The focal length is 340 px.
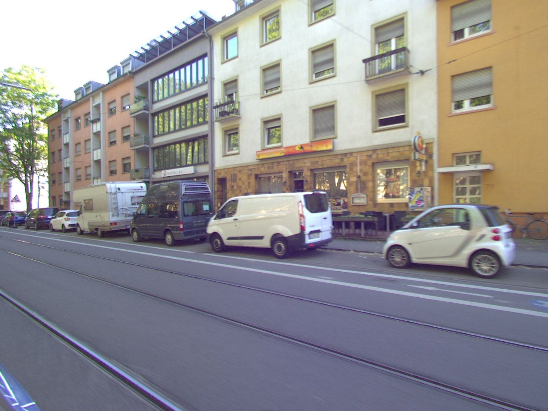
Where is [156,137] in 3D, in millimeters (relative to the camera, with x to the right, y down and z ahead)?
(-9917, -5580, 28630)

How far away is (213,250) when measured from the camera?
1271 cm

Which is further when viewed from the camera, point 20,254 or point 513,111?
point 513,111

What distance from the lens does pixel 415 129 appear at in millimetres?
14874

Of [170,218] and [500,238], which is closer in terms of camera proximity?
[500,238]

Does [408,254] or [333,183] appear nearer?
[408,254]

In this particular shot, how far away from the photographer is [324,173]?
59.9 ft

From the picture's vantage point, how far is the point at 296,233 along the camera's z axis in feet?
33.3

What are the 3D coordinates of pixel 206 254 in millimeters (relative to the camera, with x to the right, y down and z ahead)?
(-2245, 1580, 11294)

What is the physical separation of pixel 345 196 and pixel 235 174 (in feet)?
26.3

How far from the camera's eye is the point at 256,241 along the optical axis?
1112 centimetres

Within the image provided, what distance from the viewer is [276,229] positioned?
1050 centimetres

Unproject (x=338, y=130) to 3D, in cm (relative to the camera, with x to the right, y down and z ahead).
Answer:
(324, -368, 1731)

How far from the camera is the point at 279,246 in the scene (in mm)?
10479

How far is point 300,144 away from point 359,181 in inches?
156

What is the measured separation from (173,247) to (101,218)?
7.06 meters

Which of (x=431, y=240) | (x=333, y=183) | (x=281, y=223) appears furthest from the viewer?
(x=333, y=183)

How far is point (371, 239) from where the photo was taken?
12777 millimetres

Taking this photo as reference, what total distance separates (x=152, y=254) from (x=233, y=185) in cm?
1157

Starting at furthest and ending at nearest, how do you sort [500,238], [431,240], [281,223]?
[281,223]
[431,240]
[500,238]

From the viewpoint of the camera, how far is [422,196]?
1434 cm

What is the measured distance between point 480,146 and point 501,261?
307 inches

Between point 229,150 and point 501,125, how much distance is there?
15.6 m
